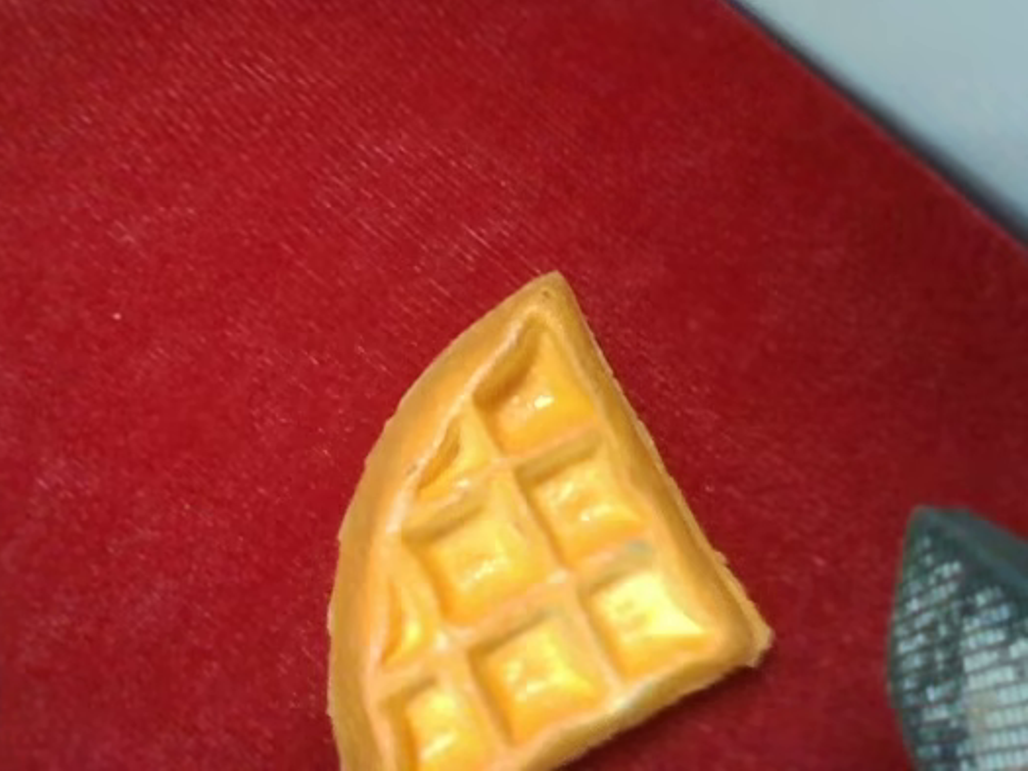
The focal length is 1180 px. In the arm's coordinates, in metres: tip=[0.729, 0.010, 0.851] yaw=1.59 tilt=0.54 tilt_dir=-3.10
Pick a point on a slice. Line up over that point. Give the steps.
Slice: pixel (533, 595)
Where the gripper would land: (428, 558)
Gap right in the image ≈ 0.019 m
Gap up in the image ≈ -0.006 m
Image right, in the arm's axes = (cos(yaw), sin(yaw)) = (cos(1.59), sin(1.59)) = (-0.019, 1.000)
Image up, in the arm's axes = (-sin(yaw), cos(yaw)) = (-1.000, -0.019)
Move = gap right * image right + gap up * image up = 0.019 * (-0.019, 1.000) + (-0.006) * (-1.000, -0.019) = (0.006, 0.019) m
Goal = tip + move = (0.729, 0.010) + (0.006, 0.019) = (0.735, 0.029) m
Length of the move = sqrt(0.006^2 + 0.019^2) = 0.01992 m
Lined up to begin with (within 0.02 m)? 0.01992 < 0.02, so yes
